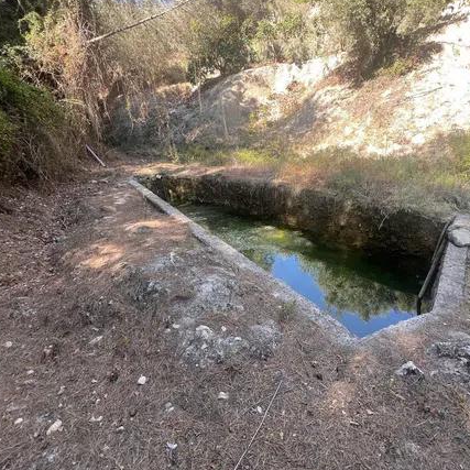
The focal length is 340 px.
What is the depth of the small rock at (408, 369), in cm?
235.4
